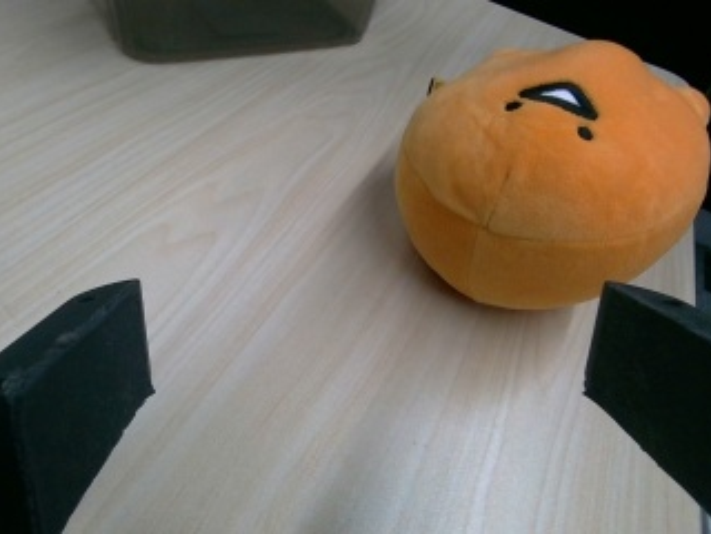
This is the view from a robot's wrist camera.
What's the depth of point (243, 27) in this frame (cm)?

32.3 centimeters

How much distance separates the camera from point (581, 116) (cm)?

17.4 centimeters

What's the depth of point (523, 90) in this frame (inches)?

7.2 inches

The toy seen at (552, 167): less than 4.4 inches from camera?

no

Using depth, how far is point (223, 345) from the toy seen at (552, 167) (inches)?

5.5 inches

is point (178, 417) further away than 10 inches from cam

no

